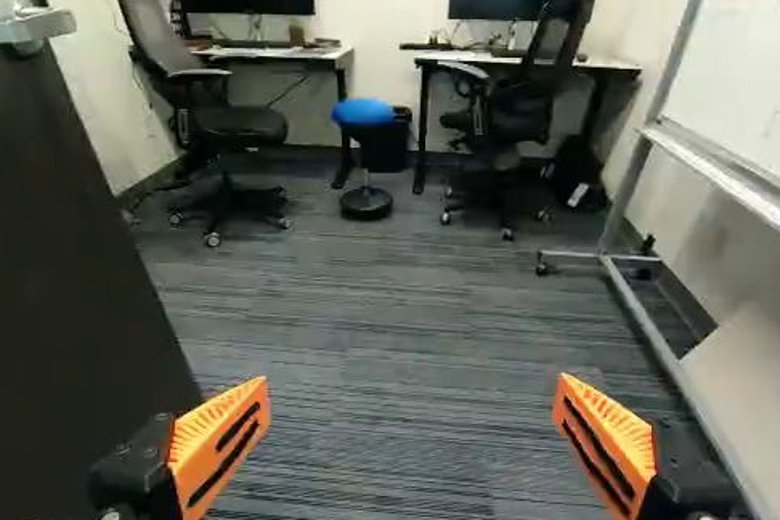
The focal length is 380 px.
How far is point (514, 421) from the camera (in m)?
1.175
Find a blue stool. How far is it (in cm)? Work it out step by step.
Pixel: (365, 121)
Edge pixels: (363, 98), (363, 219)
Span in the image = 219 - 98 = 121 px
Physical span ≈ 60.7 cm
Distance from the camera = focal length * physical span / span in the image = 380 * 60.7 / 121 = 190.6 cm
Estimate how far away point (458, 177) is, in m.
2.654
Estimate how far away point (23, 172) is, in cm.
47.6
